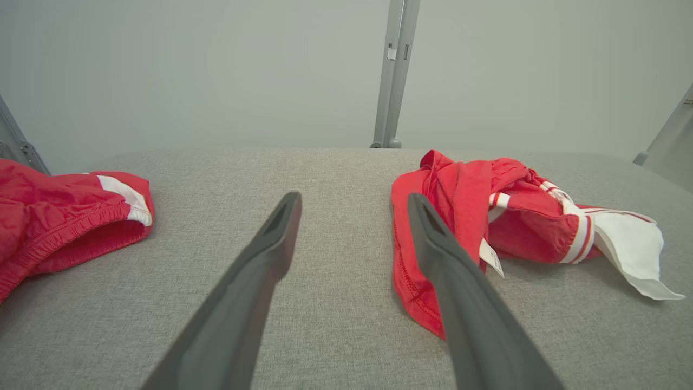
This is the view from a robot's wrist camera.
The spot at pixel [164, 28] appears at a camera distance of 58.1 centimeters.
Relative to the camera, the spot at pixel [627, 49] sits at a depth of 70.0 centimeters.
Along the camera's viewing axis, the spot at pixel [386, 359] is 19.1 centimeters out.
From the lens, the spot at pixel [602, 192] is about 39.5 centimeters away.
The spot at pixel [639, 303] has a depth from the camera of 23.6 centimeters.
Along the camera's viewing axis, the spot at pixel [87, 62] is 60.0 centimeters out.
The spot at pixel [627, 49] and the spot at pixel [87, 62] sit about 141.4 centimeters from each other.
